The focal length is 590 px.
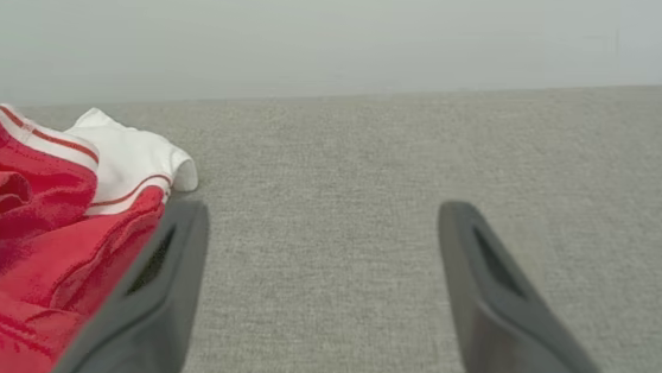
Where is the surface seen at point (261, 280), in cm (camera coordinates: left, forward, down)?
(3.2, 26.7, 4.4)

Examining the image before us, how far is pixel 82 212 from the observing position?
11.21 inches

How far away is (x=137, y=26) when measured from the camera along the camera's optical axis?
565mm

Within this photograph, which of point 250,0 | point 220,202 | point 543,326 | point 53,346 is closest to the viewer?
point 543,326

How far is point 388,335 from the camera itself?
0.241 m

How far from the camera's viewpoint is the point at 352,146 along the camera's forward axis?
36.1cm

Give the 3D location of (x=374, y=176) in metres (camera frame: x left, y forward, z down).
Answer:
(-0.024, 0.331, -0.006)

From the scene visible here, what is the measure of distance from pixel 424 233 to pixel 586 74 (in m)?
0.382

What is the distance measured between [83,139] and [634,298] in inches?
11.17

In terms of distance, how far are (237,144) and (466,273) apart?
0.293 metres

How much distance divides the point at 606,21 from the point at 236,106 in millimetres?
364

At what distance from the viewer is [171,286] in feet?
0.278

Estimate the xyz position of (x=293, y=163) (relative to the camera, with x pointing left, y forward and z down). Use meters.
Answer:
(0.023, 0.347, -0.014)

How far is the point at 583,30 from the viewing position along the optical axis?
555mm

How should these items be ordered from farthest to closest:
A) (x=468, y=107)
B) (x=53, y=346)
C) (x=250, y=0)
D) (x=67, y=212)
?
(x=250, y=0)
(x=468, y=107)
(x=67, y=212)
(x=53, y=346)

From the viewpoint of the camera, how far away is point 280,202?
315 millimetres

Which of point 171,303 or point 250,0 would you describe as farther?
point 250,0

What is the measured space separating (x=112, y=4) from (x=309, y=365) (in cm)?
45.4

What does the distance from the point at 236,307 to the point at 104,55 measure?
1.383 ft

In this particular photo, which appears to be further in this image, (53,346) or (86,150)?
(86,150)

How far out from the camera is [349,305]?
10.00 inches

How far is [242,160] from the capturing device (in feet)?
1.153

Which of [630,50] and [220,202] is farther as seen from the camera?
[630,50]
